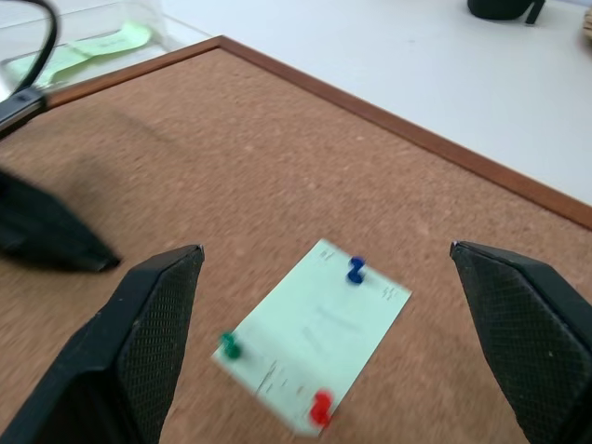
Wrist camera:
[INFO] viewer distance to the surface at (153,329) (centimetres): 6.8
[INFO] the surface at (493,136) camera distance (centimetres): 26.0
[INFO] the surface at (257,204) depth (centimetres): 20.4
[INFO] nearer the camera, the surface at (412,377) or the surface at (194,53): surface at (412,377)
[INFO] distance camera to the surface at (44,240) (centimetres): 15.7
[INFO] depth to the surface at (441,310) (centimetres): 16.1
